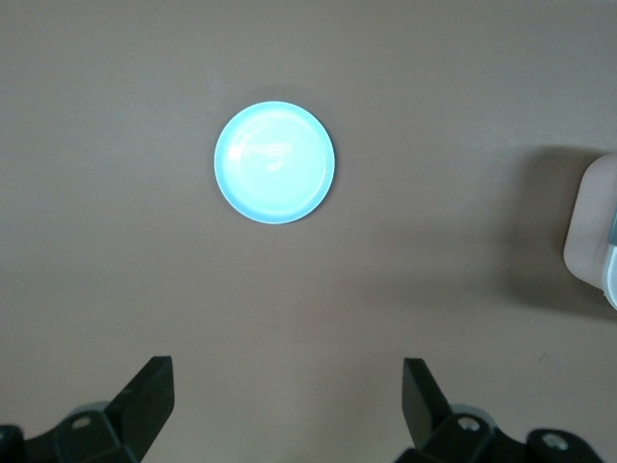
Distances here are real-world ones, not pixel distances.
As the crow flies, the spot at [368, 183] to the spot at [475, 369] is 0.357 metres.
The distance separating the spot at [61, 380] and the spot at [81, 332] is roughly 0.099 metres.
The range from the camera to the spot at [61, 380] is 0.685 metres.
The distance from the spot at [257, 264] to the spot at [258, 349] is 0.147 metres.
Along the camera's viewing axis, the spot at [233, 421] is 0.677 metres out.
